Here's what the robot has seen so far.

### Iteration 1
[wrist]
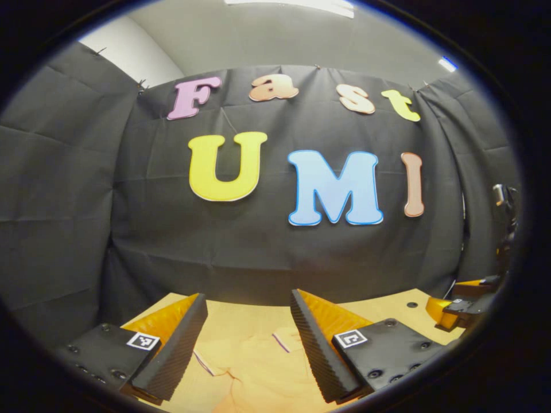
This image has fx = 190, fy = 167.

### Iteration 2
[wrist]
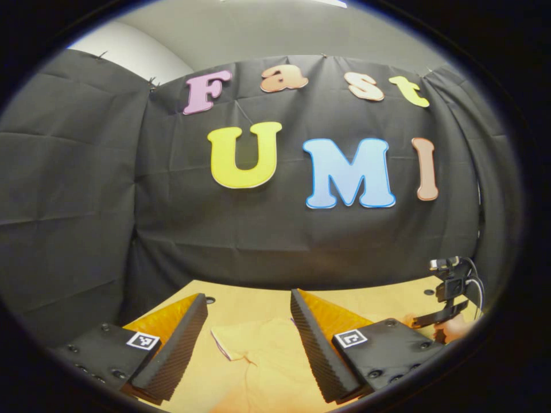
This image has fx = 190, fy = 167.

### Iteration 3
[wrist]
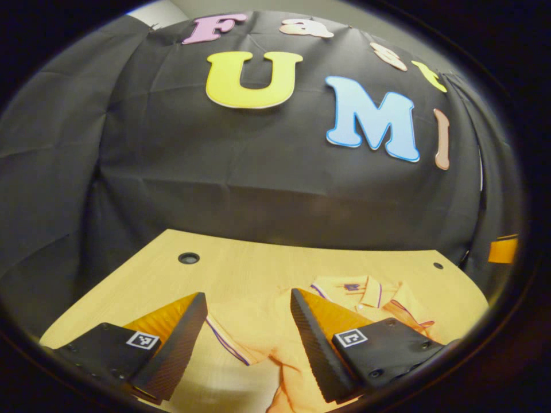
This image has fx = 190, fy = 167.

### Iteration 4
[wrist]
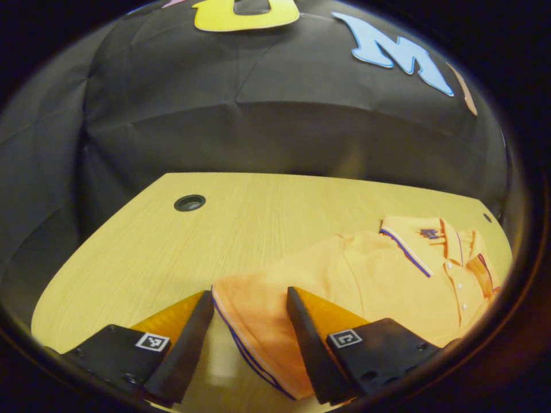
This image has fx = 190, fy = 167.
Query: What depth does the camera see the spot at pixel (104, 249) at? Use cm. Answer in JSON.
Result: {"estimate_cm": 15.6}
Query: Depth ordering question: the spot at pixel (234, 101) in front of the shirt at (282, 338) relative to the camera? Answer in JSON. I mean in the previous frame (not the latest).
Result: {"estimate": false}
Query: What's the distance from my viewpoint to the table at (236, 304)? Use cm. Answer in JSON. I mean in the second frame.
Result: {"estimate_cm": 58.3}
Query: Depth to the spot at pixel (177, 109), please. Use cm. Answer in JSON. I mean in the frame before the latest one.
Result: {"estimate_cm": 51.3}
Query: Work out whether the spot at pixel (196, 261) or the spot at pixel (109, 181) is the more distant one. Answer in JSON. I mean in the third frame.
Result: {"estimate": "spot at pixel (109, 181)"}
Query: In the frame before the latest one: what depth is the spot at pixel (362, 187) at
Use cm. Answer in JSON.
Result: {"estimate_cm": 56.0}
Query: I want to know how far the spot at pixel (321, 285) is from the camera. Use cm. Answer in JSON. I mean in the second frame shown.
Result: {"estimate_cm": 72.5}
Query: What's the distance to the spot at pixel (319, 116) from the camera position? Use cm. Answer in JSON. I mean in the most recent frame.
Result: {"estimate_cm": 34.8}
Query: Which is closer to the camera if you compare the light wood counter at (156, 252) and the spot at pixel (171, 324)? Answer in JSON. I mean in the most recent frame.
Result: {"estimate": "spot at pixel (171, 324)"}
